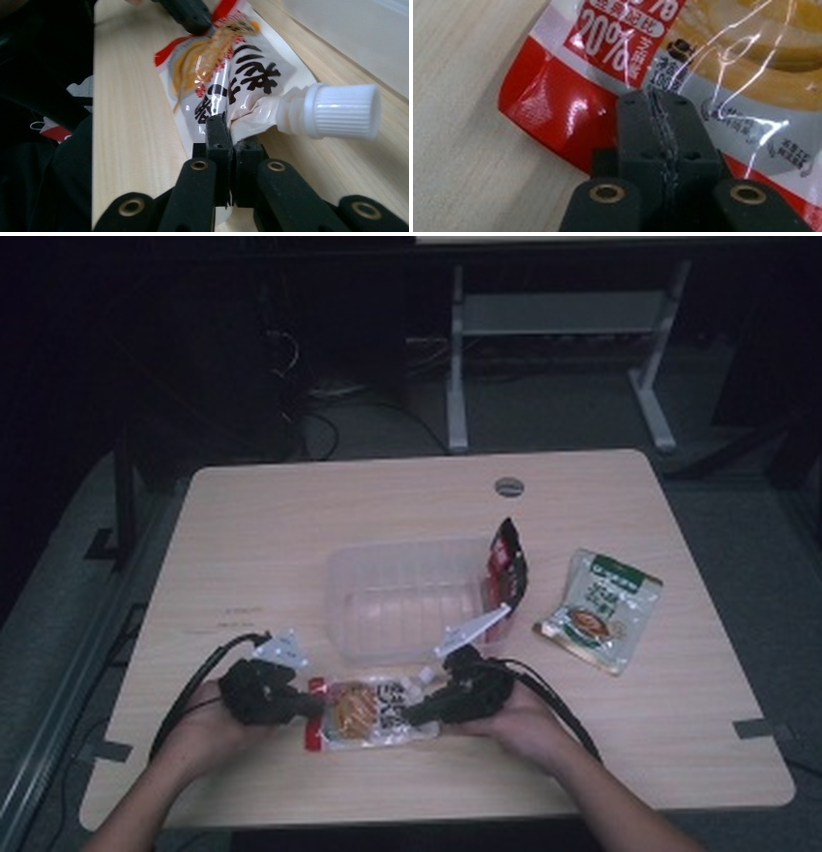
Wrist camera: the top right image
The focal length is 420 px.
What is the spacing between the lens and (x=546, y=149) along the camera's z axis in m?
0.113

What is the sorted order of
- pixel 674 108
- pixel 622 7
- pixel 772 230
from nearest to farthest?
pixel 772 230 < pixel 674 108 < pixel 622 7

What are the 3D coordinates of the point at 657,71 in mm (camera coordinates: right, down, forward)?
(9, -10, 94)

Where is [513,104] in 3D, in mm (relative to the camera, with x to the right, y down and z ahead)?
(-27, -3, 108)

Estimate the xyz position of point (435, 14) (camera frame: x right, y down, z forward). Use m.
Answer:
(-0.051, -0.029, 0.118)

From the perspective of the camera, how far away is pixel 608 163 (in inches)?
3.44

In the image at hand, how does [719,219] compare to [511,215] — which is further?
[511,215]

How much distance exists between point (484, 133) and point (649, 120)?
0.162 feet

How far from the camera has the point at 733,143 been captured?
3.73 inches

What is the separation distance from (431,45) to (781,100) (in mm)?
97

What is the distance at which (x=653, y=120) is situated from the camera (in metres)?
0.087

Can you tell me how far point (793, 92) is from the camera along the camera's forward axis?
114mm

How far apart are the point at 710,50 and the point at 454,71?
6.9 cm

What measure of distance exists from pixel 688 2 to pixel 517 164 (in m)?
0.062

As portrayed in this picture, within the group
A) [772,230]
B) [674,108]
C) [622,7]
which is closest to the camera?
[772,230]

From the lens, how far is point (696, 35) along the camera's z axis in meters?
0.112

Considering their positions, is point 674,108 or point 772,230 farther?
point 674,108

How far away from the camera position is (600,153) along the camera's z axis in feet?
0.294

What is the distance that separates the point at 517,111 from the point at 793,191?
2.88 inches

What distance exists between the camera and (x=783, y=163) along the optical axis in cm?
11.0

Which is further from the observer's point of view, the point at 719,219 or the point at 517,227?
the point at 517,227

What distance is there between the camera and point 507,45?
0.118m

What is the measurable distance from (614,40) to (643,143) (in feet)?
0.121
